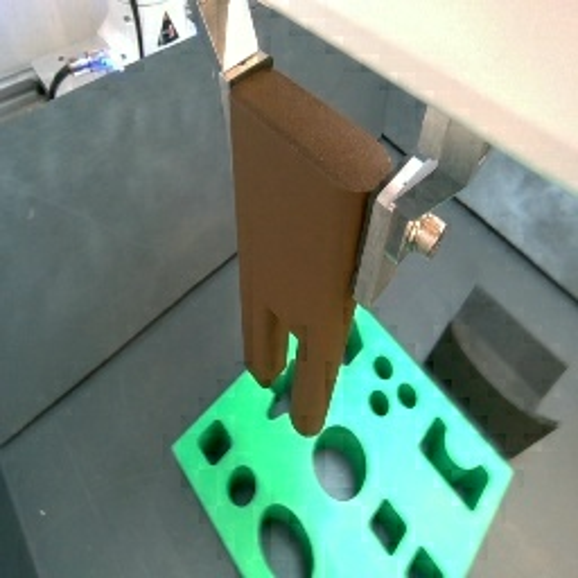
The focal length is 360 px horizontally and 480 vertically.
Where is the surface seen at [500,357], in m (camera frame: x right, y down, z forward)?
(0.267, 0.061, 0.430)

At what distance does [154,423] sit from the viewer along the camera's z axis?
0.388 meters

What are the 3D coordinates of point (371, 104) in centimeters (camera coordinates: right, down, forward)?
(15.5, -24.3, 61.0)

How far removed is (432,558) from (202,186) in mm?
399

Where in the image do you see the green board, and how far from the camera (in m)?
[430,533], 0.311 m

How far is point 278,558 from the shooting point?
0.334 m

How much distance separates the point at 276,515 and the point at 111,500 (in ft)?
0.545

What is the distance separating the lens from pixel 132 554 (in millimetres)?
332

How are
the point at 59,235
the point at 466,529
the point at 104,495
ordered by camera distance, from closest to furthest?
1. the point at 466,529
2. the point at 104,495
3. the point at 59,235

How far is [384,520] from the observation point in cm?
33.8

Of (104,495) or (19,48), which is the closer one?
(104,495)

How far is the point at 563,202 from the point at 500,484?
320 mm

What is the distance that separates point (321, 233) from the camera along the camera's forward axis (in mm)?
133

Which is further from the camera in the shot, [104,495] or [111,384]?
[111,384]

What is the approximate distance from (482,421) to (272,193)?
14.91 inches

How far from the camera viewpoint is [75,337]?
395 mm

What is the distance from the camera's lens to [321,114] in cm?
13.6

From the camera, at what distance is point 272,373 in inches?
9.35
